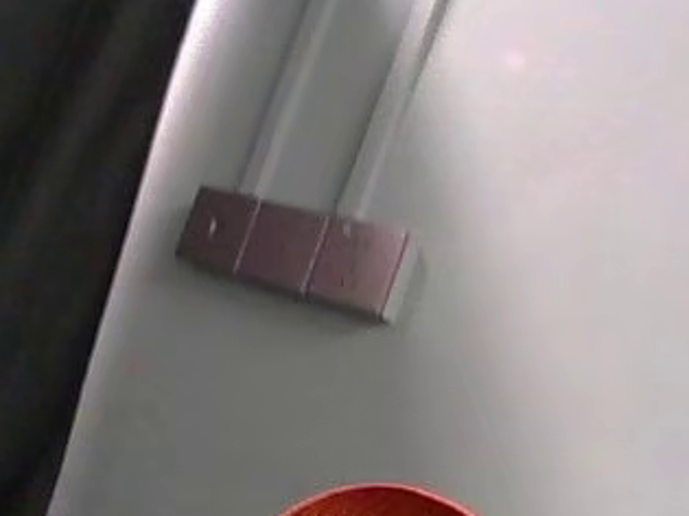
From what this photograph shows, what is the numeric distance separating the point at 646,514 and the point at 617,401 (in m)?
0.099

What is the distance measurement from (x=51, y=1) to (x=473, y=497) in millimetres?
658

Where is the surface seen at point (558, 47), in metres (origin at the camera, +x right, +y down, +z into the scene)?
(0.214, -0.210, 0.880)

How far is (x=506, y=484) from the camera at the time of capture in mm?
774

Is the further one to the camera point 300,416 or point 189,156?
point 189,156

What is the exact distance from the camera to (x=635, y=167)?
0.813 m

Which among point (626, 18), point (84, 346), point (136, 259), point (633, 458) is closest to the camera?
point (633, 458)

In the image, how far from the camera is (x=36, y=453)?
888 mm

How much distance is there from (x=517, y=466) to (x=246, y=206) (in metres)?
0.390

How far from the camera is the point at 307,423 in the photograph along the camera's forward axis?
870 mm

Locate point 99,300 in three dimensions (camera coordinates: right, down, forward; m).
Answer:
(-0.269, 0.047, 0.934)

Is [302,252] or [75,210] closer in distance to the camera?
[302,252]

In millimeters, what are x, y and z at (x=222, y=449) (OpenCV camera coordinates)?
(-130, 204, 901)

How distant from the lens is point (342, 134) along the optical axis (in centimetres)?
95.5

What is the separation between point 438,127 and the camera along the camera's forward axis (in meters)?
0.910

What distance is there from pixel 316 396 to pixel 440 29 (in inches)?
16.32

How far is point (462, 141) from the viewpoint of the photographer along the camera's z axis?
0.895 metres

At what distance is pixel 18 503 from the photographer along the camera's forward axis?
0.876 meters

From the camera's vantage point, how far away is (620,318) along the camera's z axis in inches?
30.65

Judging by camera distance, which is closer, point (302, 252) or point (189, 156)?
point (302, 252)

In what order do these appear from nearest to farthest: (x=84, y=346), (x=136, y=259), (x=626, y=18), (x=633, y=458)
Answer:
(x=633, y=458) → (x=626, y=18) → (x=84, y=346) → (x=136, y=259)

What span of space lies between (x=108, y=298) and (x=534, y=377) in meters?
0.466

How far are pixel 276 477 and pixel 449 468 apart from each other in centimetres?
18.2
